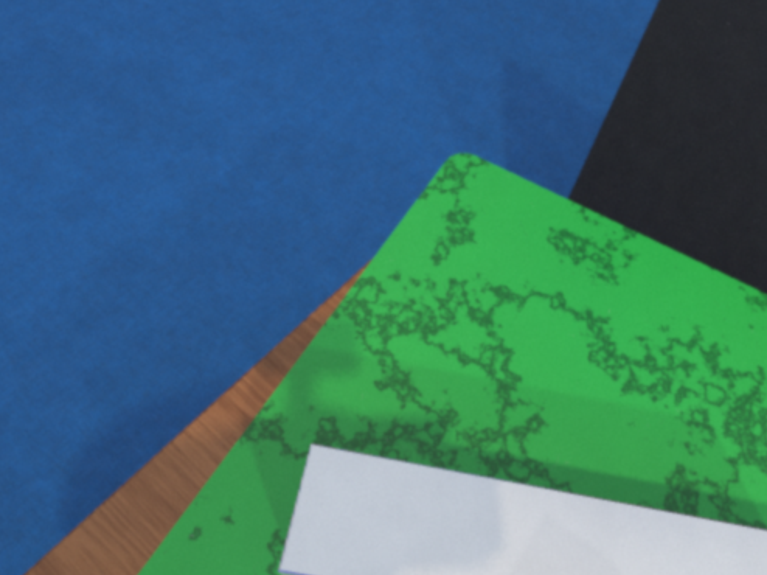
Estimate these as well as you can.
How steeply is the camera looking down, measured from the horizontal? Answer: About 59°.
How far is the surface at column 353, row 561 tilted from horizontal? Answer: About 0°.
